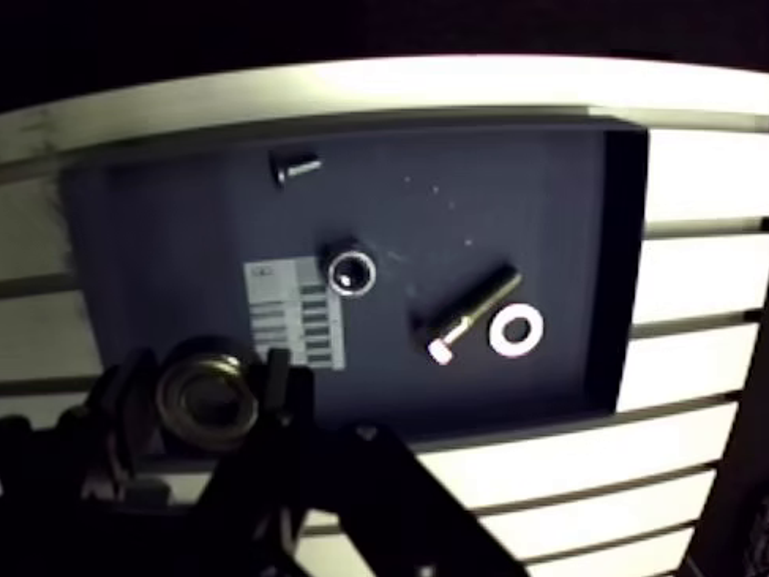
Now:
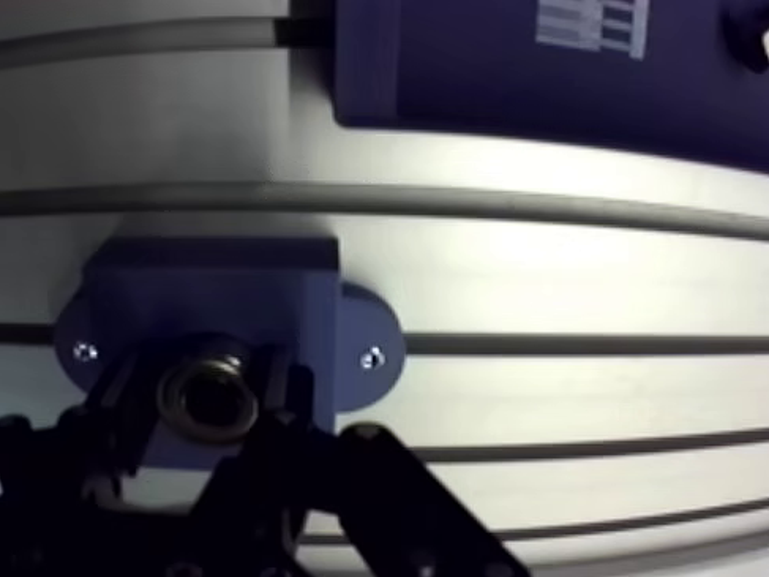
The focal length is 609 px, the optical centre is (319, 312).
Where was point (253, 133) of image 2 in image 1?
hidden
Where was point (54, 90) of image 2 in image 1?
out of view
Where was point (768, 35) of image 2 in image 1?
[435, 344]
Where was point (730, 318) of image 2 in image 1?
[480, 498]
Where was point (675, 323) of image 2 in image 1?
hidden
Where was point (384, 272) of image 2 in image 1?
hidden
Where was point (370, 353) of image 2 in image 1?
hidden
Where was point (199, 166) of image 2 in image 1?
hidden
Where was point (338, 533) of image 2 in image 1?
out of view
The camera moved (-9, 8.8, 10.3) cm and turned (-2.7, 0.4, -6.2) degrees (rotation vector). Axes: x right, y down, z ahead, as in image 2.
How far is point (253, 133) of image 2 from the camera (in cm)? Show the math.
Same point in image 1: hidden, so can't triangulate
Depth ≈ 17.2 cm
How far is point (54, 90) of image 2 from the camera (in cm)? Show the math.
Same point in image 1: out of view, so can't triangulate
Depth ≈ 16.5 cm
